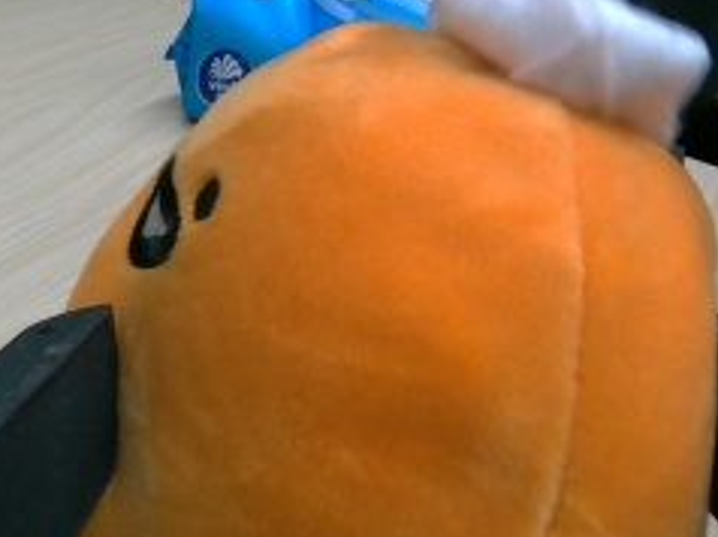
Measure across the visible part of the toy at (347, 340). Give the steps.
Real size ~ 7.1 cm
Endpoints: (119, 340), (716, 340)
Size in pixels = 716 - 119 = 597 px
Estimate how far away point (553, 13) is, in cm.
8.4
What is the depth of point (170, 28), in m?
0.443
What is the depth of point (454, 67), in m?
0.075
